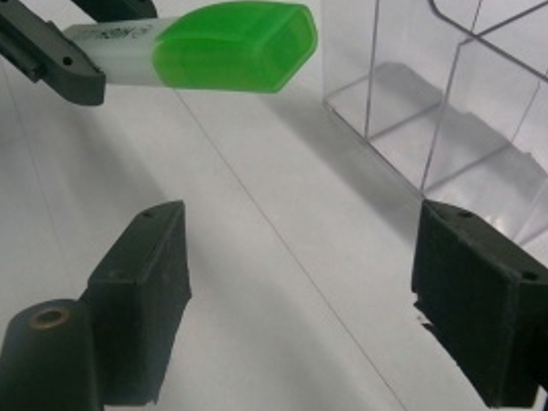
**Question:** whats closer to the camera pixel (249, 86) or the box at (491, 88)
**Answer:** Pixel (249, 86)

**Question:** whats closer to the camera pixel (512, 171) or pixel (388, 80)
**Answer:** Pixel (512, 171)

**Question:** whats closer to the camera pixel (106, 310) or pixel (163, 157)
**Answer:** Pixel (106, 310)

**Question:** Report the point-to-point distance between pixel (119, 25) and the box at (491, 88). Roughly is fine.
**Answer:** 12 cm

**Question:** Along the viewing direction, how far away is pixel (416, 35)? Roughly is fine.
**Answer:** 16 cm

